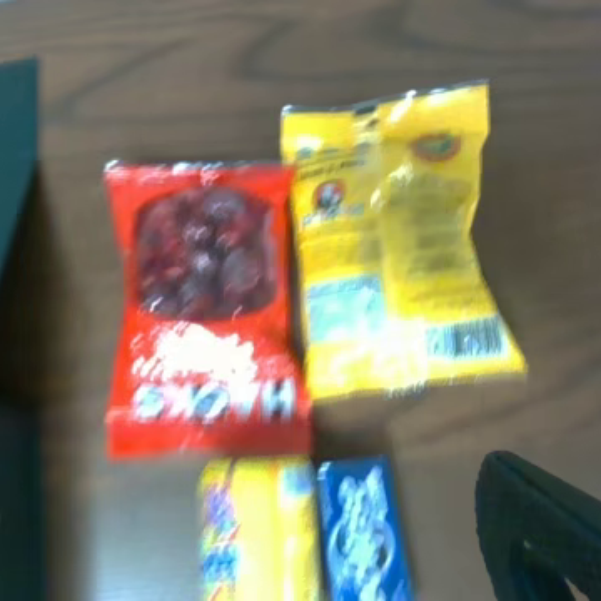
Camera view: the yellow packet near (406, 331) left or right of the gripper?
right
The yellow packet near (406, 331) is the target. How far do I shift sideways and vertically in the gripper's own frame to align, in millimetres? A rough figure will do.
right 90 / down 57
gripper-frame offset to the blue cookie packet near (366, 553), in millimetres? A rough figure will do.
right 68 / down 152 / forward 116
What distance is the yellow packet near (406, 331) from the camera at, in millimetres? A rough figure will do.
273
